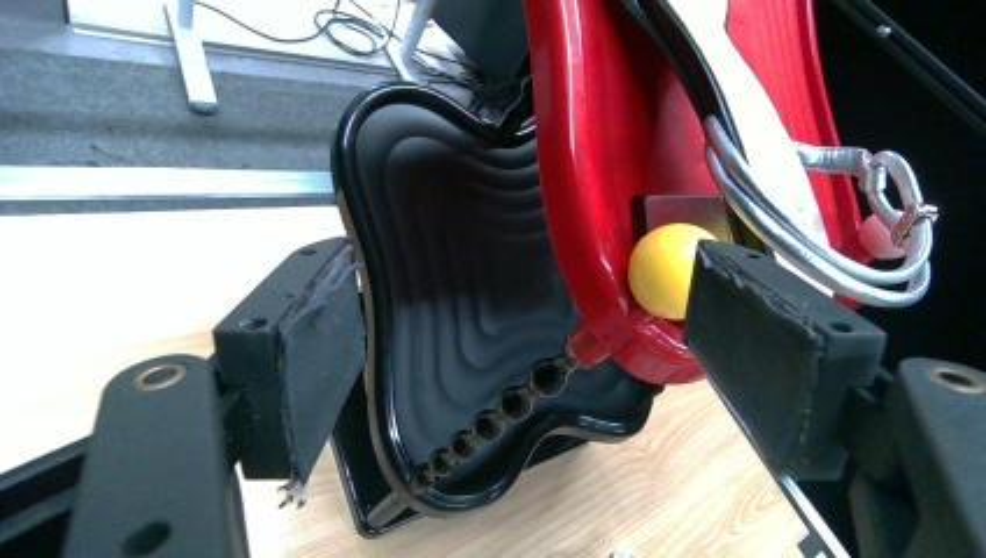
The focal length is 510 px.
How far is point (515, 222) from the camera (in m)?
0.409
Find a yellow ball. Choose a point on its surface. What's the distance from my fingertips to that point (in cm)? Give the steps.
Where the fingertips would meet: at (538, 288), depth ≈ 11.2 cm
Yellow ball: at (661, 259), depth ≈ 16.1 cm
Forward = object depth - fingertip depth = 16.1 - 11.2 = 4.9 cm
Right of the fingertips ≈ 4.4 cm
Down from the fingertips ≈ -0.8 cm
Straight-line distance = √(forward² + right² + down²) = √(4.9² + 4.4² + (-0.8)²) = 6.6 cm
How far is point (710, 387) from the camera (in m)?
0.705
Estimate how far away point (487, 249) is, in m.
0.394
